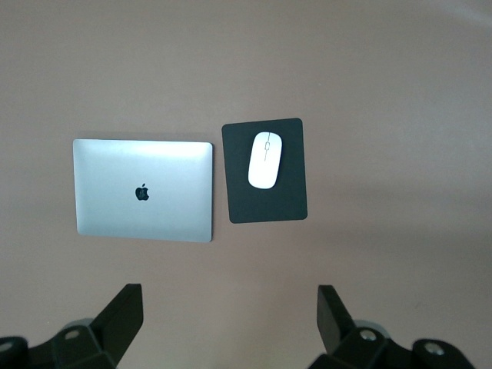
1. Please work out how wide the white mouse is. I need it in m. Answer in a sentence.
A gripper closing on the white mouse needs an opening of about 0.056 meters.
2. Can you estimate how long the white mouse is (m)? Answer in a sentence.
The maximum extent of the white mouse is roughly 0.113 meters.
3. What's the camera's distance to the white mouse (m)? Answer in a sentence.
Measured from the camera, the white mouse is 0.588 meters away.
